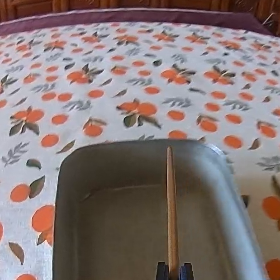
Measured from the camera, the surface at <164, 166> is 232 millimeters away.
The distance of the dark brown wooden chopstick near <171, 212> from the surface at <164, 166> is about 84 millimeters.
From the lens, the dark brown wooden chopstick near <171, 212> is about 149 millimeters away.
